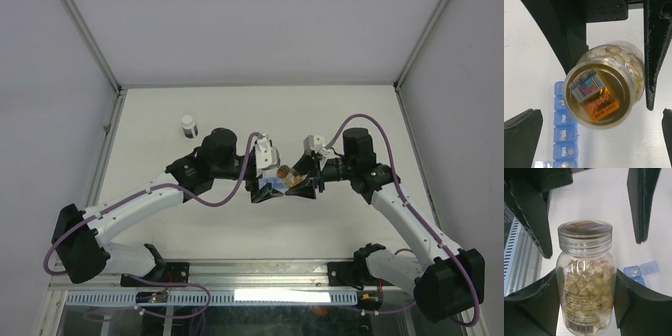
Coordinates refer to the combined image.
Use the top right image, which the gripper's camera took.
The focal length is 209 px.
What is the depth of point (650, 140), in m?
0.35
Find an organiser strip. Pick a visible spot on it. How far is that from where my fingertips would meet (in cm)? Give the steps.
Where the fingertips would meet: pixel (600, 114), depth ≈ 14.9 cm
Organiser strip: pixel (565, 132), depth ≈ 35.9 cm
Ahead = object depth - fingertip depth = 35.9 - 14.9 = 21.0 cm
Right of the fingertips ≈ -6.0 cm
Down from the fingertips ≈ 5.7 cm
Total distance = √(ahead² + right² + down²) = √(21.0² + (-6.0)² + 5.7²) = 22.6 cm
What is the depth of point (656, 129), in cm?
35.9
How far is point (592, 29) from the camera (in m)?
0.45
